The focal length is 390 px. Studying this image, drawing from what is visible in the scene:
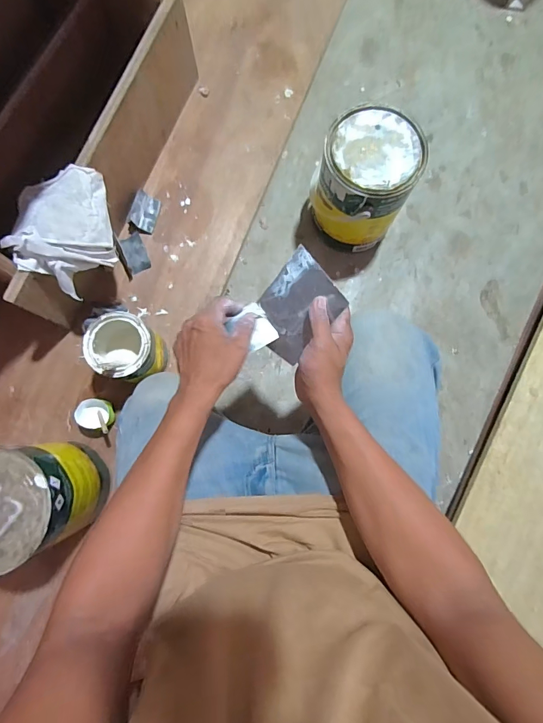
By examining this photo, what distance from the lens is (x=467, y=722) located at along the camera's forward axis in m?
0.232

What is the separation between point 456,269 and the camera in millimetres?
804

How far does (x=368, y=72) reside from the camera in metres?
0.882

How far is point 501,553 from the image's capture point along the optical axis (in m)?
0.681

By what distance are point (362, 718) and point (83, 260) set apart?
0.634m

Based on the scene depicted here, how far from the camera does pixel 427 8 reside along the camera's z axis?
0.904m

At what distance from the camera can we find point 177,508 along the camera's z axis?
1.255 feet

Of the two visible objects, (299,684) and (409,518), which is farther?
(409,518)

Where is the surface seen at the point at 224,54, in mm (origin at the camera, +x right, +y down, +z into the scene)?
(-102, -667, 855)

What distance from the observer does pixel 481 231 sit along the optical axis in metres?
0.810

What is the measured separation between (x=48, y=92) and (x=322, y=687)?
92.7 centimetres

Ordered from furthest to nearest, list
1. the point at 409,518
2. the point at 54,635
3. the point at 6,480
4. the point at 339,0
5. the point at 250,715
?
the point at 339,0, the point at 6,480, the point at 409,518, the point at 54,635, the point at 250,715

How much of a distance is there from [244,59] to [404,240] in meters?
0.528

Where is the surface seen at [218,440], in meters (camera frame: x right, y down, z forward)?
(-0.073, 0.109, 0.547)

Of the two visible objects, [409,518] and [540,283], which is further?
[540,283]

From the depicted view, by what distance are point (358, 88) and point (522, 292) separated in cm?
57.0

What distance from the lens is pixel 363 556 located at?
424 millimetres

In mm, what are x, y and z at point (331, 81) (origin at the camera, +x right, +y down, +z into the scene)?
(132, -623, 874)

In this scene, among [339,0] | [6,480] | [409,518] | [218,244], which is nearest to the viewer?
[409,518]

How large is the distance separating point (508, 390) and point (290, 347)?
506mm

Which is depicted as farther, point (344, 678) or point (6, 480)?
point (6, 480)

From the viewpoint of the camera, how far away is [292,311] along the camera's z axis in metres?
0.469

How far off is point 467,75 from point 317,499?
38.79 inches
